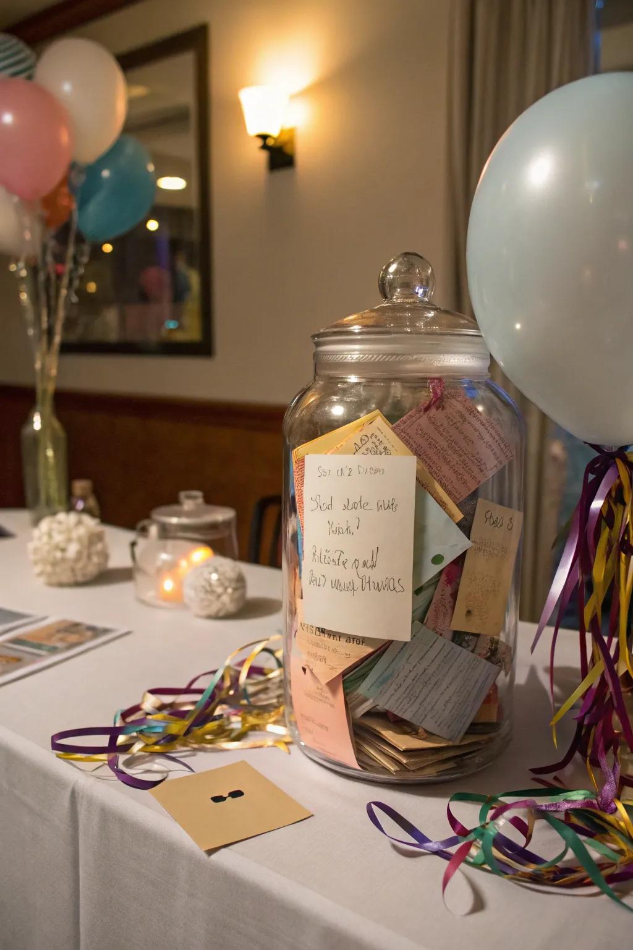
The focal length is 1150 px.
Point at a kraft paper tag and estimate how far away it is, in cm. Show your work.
Pixel: (228, 804)
Edge pixels: (150, 794), (311, 813)
Apparent size = √((311 - 150)² + (813 - 794)²) = 162 px
Actual size ≈ 11.2 cm
Depth = focal length × actual size / apparent size = 1150 × 11.2 / 162 = 79.5 cm
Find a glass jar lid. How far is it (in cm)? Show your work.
Pixel: (405, 326)
Edge pixels: (314, 333), (480, 331)
Apparent size = √((480 - 314)² + (333 - 331)²) = 166 px
Actual size ≈ 11.9 cm
Depth = focal length × actual size / apparent size = 1150 × 11.9 / 166 = 82.4 cm
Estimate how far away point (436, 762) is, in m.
0.816
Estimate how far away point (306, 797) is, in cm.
81.0
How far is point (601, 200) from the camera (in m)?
0.708
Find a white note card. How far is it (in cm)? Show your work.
Pixel: (359, 544)
Edge pixels: (357, 457), (361, 636)
Apparent size = √((361 - 357)² + (636 - 457)²) = 179 px
Actual size ≈ 12.3 cm
Depth = focal length × actual size / apparent size = 1150 × 12.3 / 179 = 79.0 cm
